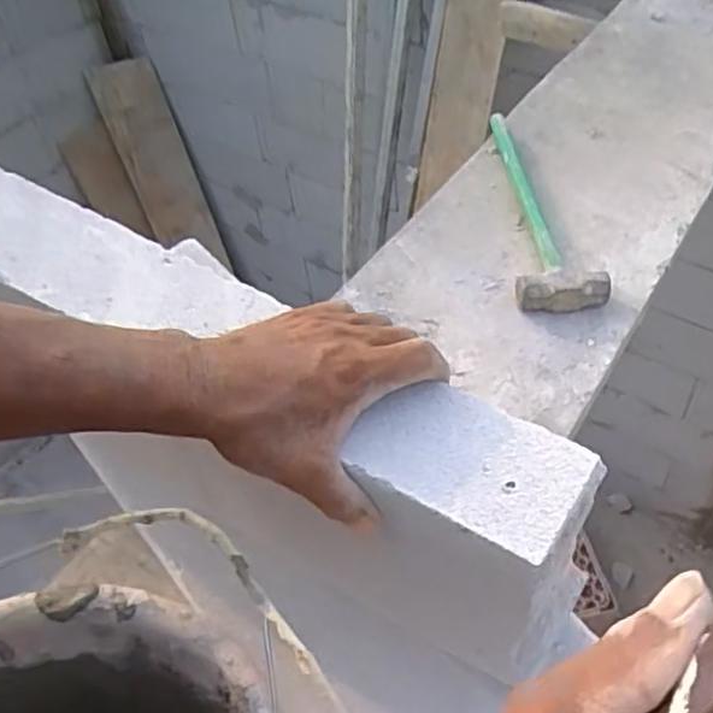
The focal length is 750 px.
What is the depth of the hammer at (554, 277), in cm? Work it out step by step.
Edge pixels: (501, 114), (531, 311)
Real size parallel to the image plane ≈ 24.7 cm
Size in pixels = √((531 - 501)² + (311 - 114)²) = 199 px
Distance from the camera = focal length × real size / size in pixels = 750 × 24.7 / 199 = 93.1 cm
